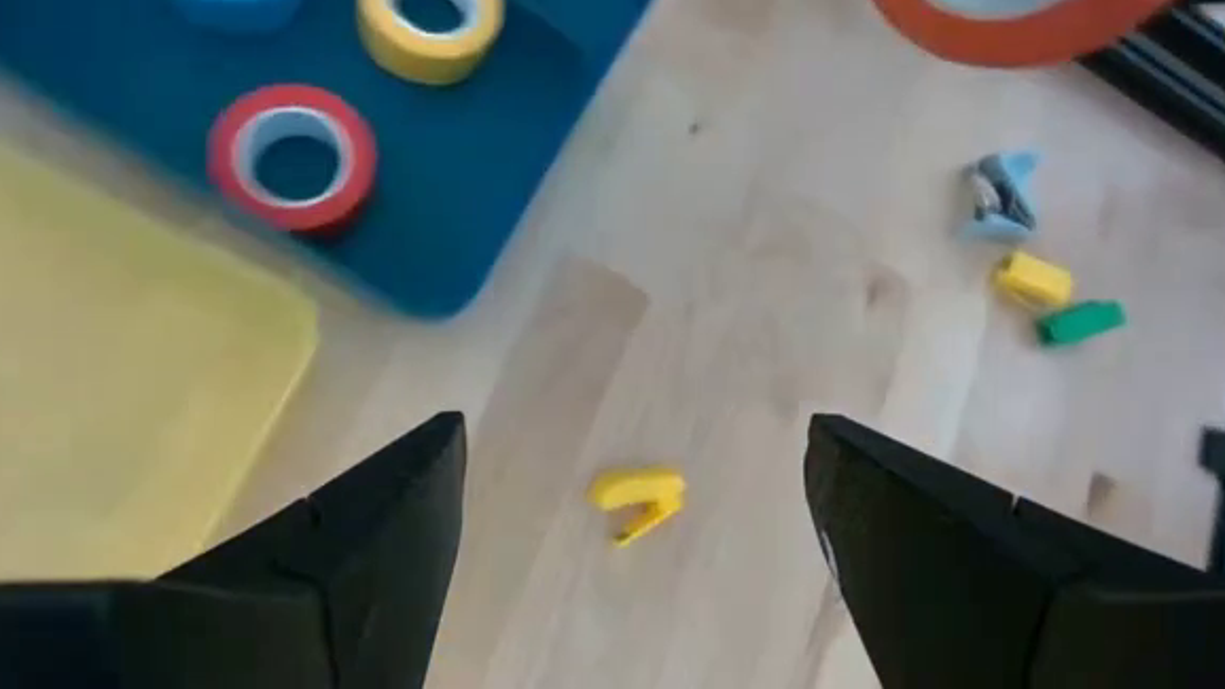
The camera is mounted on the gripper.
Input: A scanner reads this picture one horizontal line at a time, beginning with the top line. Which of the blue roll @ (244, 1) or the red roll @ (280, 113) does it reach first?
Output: The blue roll.
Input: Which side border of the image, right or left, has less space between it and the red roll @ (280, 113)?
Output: Left.
